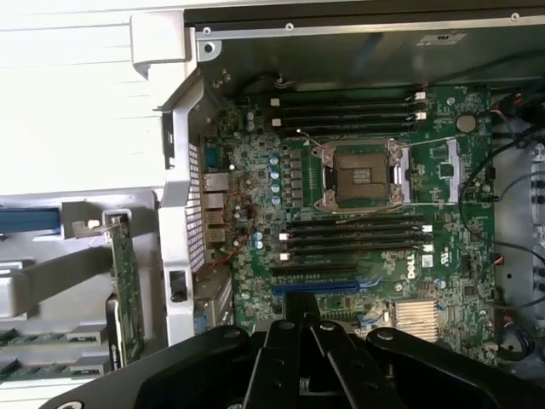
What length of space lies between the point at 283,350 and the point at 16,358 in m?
0.420

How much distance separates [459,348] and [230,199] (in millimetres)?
303

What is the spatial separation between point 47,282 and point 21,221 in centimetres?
6.0

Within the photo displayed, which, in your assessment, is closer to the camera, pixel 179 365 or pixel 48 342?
pixel 179 365

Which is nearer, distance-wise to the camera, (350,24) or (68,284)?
(350,24)

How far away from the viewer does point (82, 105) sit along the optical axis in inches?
14.41

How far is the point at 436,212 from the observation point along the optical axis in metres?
0.363

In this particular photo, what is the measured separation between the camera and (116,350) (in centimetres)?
30.0

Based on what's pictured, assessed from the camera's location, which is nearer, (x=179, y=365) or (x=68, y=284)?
(x=179, y=365)

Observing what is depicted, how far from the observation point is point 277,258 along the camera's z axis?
36.3 cm

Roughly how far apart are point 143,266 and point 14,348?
6.48 inches

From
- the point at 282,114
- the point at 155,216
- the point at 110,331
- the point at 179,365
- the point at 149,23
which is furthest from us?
the point at 155,216

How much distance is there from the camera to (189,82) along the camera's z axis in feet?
0.700

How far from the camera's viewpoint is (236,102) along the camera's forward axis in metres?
0.355

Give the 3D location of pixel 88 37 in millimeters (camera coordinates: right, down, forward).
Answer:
(-200, -187, 363)

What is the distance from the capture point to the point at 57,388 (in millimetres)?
360

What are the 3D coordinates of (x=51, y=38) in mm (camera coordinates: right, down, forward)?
(-242, -186, 363)

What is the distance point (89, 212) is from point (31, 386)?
19.8cm

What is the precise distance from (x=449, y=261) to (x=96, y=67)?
441 millimetres

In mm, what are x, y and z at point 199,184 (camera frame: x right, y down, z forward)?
(-69, -23, 321)

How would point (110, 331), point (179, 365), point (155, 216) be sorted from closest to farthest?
point (179, 365), point (110, 331), point (155, 216)

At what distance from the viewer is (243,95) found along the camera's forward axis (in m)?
0.353

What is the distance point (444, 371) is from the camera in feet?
0.283
